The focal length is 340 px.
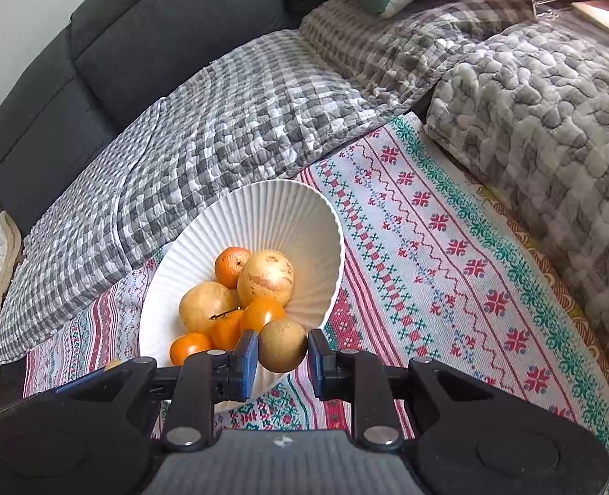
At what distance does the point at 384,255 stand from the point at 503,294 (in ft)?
0.312

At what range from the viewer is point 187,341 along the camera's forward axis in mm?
234

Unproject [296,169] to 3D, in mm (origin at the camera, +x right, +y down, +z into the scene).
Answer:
(-7, -79, 332)

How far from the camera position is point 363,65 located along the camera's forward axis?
14.57 inches

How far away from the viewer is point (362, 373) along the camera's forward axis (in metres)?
0.086

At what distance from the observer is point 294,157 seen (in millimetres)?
333

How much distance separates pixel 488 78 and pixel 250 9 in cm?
62.1

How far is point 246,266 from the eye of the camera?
249 millimetres

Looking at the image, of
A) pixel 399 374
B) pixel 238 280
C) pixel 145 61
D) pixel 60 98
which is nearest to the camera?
pixel 399 374

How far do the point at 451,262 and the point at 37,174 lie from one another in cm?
113.1

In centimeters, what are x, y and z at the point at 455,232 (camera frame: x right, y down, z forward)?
(11.2, -1.2, 23.0)

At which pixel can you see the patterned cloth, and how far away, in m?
(420, 242), 0.238 m

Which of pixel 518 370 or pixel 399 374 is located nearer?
pixel 399 374

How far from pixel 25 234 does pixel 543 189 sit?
1348 millimetres

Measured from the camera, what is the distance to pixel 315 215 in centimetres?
26.0

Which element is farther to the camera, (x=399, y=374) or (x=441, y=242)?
(x=441, y=242)

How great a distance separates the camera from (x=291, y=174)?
0.336m

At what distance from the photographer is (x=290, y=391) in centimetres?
21.7
